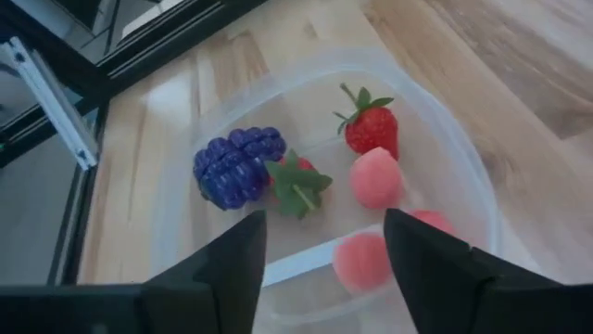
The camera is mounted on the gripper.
Operator: Planning a pinch grasp on the pink fruit at (375, 174): how wide is it? Report lengths in metres.
Robot: 0.026 meters.
Operator: The pink fruit at (375, 174) from the red strawberry at (372, 125), distance? Report lengths in metres.
Robot: 0.030 meters.
Operator: How far back from the lens is the red strawberry at (372, 125)? Report lengths in metres.
Robot: 0.168 meters.
